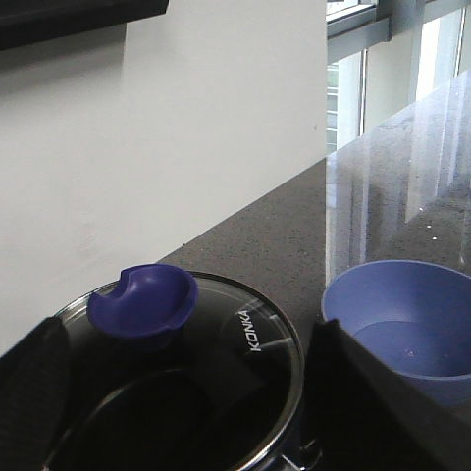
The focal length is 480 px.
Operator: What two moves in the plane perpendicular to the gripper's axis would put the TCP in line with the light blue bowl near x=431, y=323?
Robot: 0.227 m right, 0.180 m down
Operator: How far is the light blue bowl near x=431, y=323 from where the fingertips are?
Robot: 0.408 m
